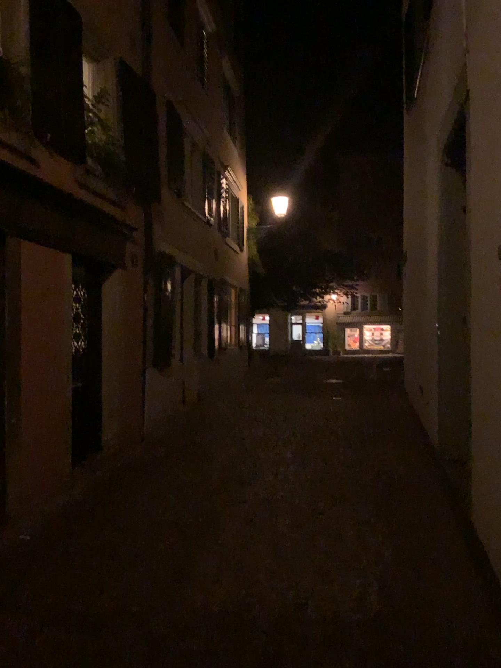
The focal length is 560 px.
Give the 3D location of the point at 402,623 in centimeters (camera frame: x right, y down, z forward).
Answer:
(76, 149, 279)

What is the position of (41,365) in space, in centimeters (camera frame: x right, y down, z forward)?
(-167, 31, 447)

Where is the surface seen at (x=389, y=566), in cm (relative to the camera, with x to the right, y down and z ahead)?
(85, 146, 339)

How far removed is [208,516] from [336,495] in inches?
43.5

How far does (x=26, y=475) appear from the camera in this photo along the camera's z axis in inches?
167

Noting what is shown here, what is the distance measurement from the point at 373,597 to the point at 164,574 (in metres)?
1.24

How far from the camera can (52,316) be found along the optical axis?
4633 mm

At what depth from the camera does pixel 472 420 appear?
351 cm

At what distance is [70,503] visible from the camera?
452cm

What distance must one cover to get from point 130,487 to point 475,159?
3.79 metres

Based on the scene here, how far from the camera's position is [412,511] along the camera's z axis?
4.25 metres

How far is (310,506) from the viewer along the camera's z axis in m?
4.47

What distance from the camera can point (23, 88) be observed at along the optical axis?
153 inches

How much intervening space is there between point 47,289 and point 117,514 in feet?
6.16

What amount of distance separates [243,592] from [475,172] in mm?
2854

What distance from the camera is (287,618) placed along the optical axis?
9.44ft

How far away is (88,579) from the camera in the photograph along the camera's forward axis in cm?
332
